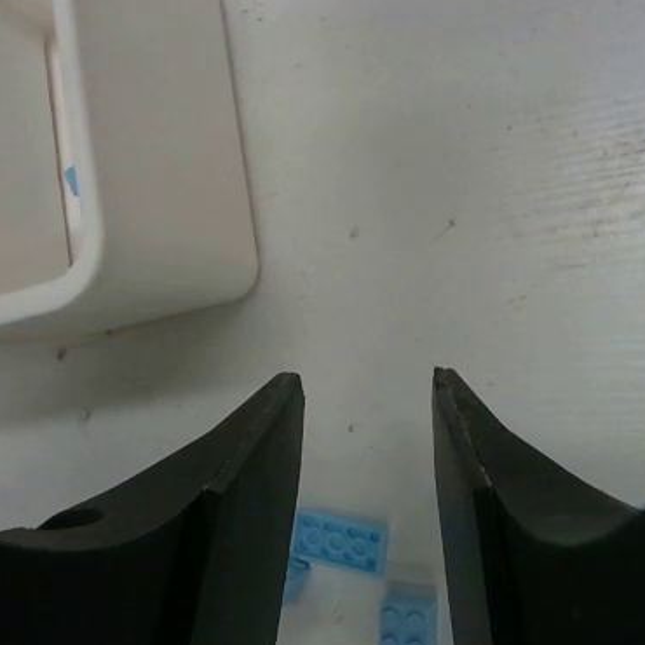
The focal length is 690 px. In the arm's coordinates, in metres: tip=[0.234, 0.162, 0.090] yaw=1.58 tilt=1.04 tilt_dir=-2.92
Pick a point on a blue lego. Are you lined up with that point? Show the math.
Blue lego: at (342, 541)
Going straight down, the gripper lands at: (452, 384)
Offset right in the image ≈ -0.036 m
Offset up in the image ≈ -0.049 m
Image right, in the arm's axes = (cos(yaw), sin(yaw)) = (cos(1.58), sin(1.58)) = (-0.009, 1.000)
Image up, in the arm's axes = (-sin(yaw), cos(yaw)) = (-1.000, -0.009)
Move = offset right · image right + offset up · image up = -0.036 · (-0.009, 1.000) + (-0.049) · (-1.000, -0.009) = (0.049, -0.036) m
Goal = tip + move = (0.234, 0.162) + (0.049, -0.036) = (0.283, 0.126) m
Length of the move = √(0.049² + (-0.036)²) = 0.061 m
Lined up (within 0.02 m)? 0.061 ≥ 0.02, so no
